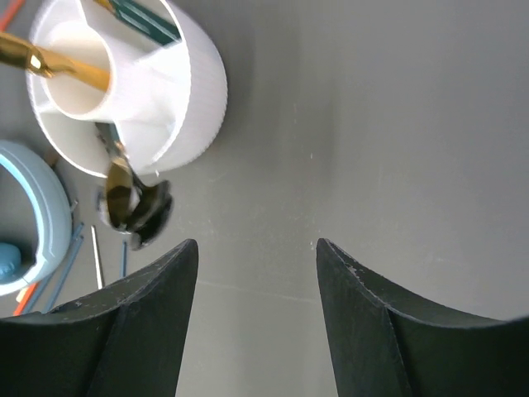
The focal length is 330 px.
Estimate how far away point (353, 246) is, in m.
0.306
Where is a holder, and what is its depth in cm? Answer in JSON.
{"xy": [166, 97], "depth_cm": 27.1}
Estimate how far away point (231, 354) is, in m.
0.365
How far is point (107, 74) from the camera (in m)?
0.244
